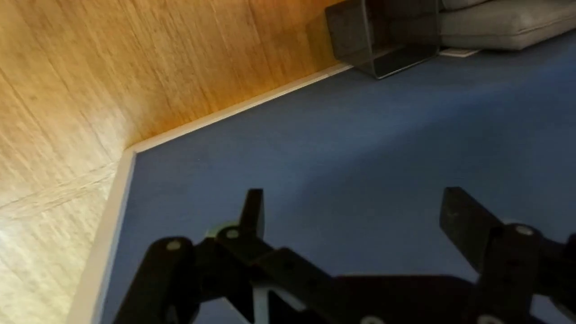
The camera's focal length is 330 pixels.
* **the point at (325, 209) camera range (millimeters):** 581
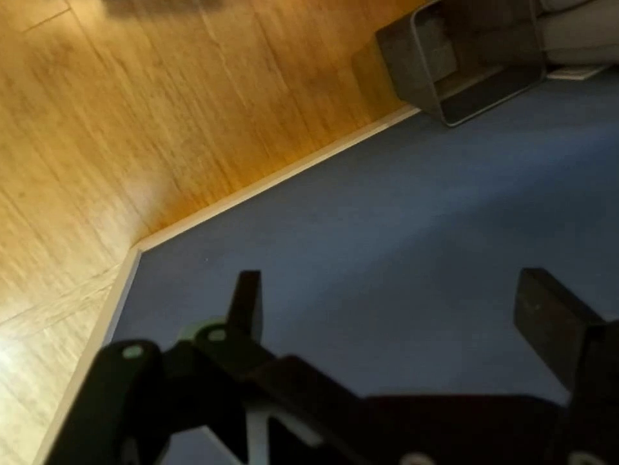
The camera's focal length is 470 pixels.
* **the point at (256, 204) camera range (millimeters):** 1227
